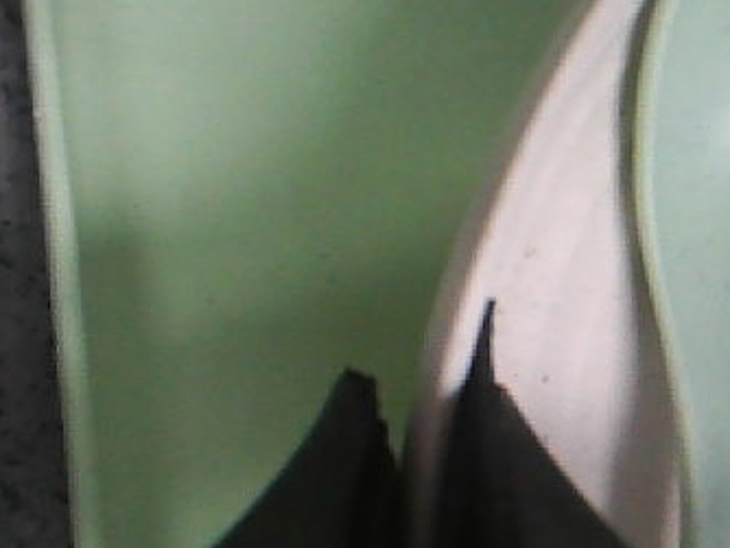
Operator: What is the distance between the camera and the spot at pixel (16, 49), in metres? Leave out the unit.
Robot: 0.175
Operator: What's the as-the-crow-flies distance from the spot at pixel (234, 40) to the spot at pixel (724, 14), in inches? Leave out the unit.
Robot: 3.4
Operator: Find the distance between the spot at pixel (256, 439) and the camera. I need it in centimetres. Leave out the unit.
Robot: 19.0
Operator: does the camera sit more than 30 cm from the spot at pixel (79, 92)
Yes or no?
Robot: No
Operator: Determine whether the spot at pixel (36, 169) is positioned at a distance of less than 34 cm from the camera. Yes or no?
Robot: Yes
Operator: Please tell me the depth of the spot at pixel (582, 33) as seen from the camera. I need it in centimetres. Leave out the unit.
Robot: 13.2
